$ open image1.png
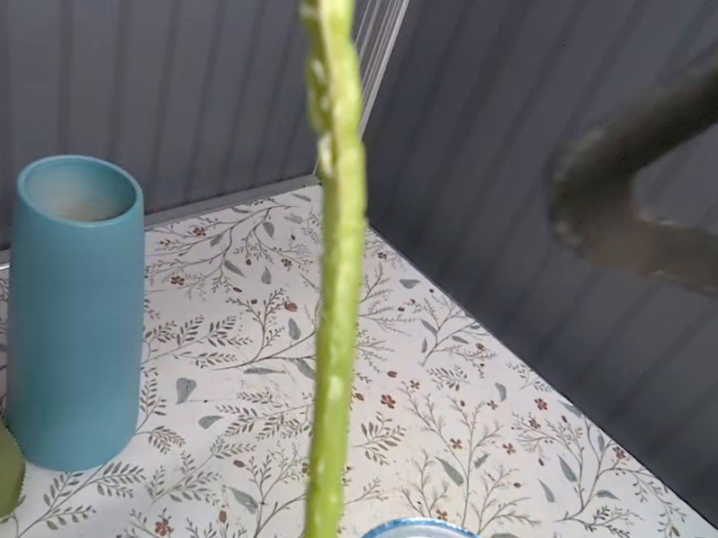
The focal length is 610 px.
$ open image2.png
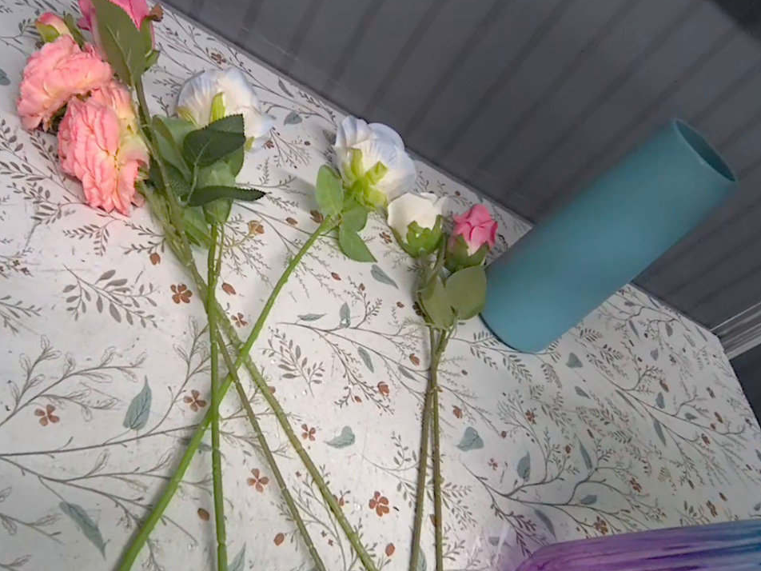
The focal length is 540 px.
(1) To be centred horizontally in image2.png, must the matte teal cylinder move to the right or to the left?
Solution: left
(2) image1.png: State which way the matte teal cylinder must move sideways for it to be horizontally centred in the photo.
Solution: right
